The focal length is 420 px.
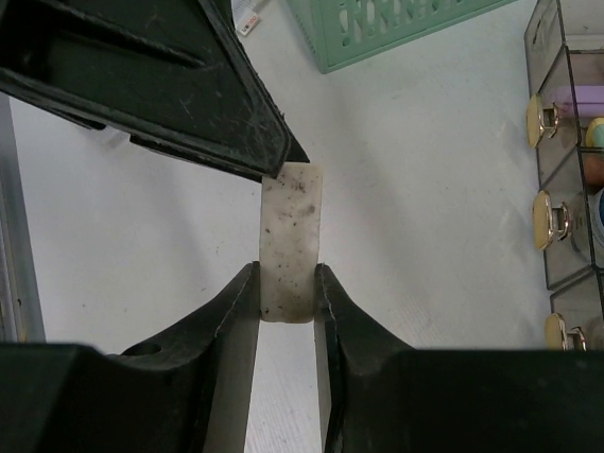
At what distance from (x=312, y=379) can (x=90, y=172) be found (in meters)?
0.277

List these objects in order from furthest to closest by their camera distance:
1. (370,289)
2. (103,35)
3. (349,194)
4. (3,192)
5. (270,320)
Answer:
(3,192) > (349,194) > (370,289) > (270,320) > (103,35)

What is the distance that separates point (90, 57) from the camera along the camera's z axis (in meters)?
0.116

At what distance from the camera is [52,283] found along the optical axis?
351 millimetres

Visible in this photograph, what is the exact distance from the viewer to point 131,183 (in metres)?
0.377

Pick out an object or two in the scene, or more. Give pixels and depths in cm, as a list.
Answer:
- dirty white eraser (292, 239): 14.7 cm

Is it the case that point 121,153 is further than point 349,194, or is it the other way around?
point 121,153

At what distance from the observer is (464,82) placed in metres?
0.363

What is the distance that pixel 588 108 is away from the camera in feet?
0.992

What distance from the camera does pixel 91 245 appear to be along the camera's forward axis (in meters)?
0.359

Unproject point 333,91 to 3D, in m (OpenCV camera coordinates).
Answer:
(0.029, -0.123, 0.380)

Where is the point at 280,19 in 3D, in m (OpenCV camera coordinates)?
(-0.022, -0.211, 0.424)

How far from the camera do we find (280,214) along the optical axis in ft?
0.485

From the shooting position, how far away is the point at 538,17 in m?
0.336

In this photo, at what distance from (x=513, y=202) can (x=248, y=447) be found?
0.263 m

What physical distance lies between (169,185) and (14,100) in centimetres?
22.2

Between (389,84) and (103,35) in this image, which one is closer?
(103,35)

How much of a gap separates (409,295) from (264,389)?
0.405 ft
